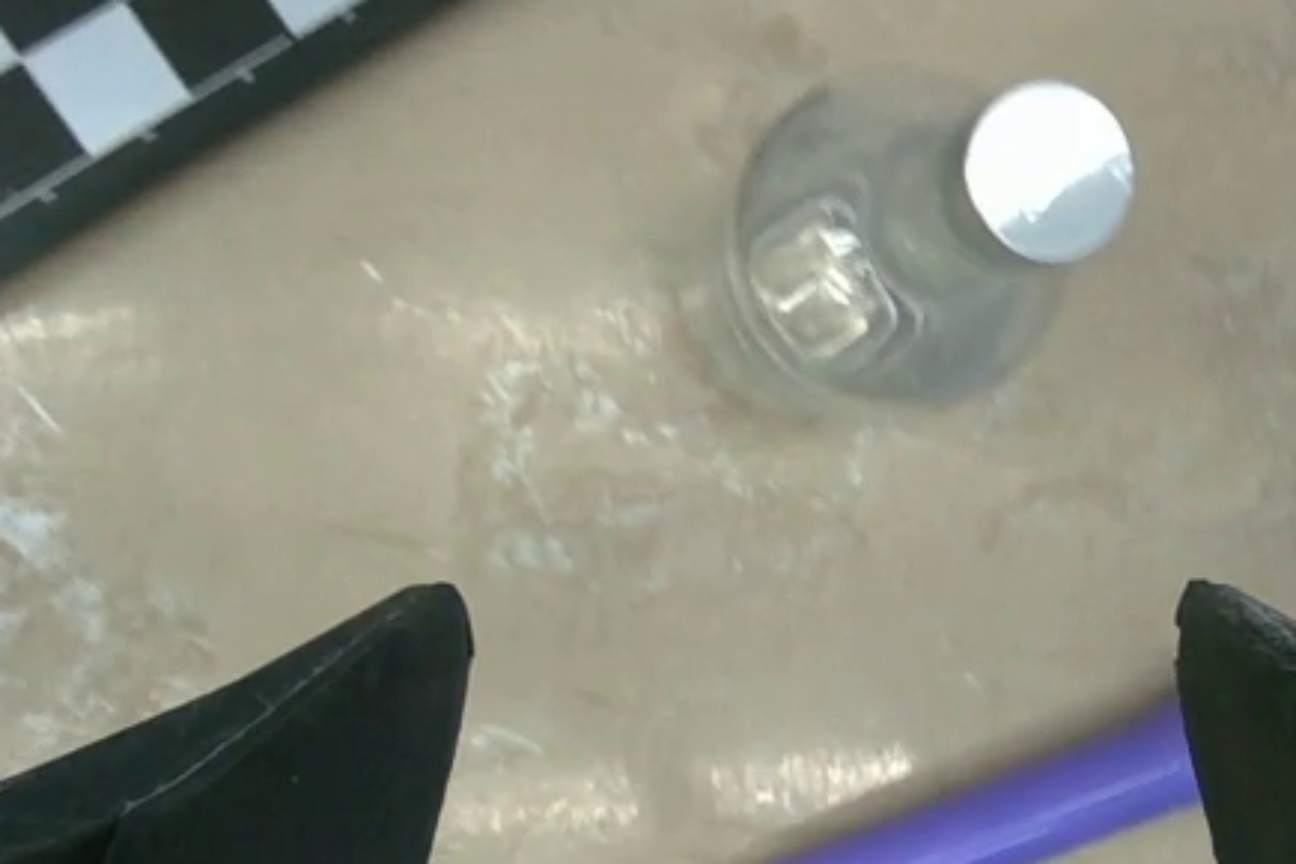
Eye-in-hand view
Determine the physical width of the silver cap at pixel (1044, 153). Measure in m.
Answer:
0.032 m or so.
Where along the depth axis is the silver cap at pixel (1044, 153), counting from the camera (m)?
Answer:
I'd estimate 0.235 m.
